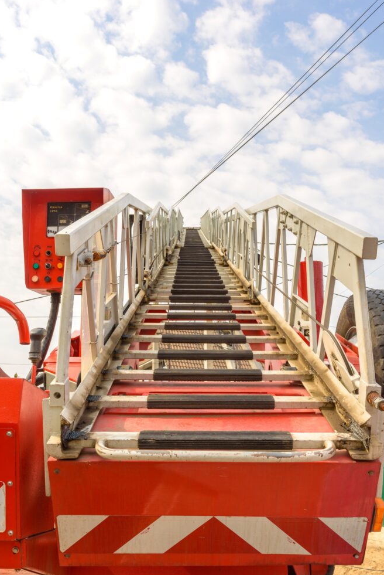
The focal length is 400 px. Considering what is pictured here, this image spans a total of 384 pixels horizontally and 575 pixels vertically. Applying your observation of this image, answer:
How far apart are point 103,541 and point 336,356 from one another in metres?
1.84

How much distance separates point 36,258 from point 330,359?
11.8ft

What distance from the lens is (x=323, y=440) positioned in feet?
7.05

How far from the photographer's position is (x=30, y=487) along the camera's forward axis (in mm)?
2131

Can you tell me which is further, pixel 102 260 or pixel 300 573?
pixel 102 260

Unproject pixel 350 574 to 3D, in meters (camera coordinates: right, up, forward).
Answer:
(4.28, -7.73, 10.80)

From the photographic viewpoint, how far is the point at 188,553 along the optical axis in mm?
2126

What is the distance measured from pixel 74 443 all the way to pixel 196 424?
2.40 ft

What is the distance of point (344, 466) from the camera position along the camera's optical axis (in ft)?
6.72

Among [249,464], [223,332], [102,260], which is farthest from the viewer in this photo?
[223,332]

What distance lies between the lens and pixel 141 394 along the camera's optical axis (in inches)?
113

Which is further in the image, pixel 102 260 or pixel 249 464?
pixel 102 260

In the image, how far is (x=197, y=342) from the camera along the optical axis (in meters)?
3.73

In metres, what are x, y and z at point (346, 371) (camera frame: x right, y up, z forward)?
(1.02, -0.56, 2.64)

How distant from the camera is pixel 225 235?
10.4 m

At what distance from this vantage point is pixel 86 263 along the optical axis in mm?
2570

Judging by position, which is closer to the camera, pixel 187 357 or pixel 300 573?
pixel 300 573

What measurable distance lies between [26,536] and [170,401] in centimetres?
104

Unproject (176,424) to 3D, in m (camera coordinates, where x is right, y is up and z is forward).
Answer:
(-0.09, -0.83, 2.44)

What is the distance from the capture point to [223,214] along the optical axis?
10.5 metres

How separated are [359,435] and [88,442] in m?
1.45

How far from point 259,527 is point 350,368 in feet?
3.72

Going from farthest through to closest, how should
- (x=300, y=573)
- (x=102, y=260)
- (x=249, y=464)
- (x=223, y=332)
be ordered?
(x=223, y=332) > (x=102, y=260) > (x=300, y=573) > (x=249, y=464)
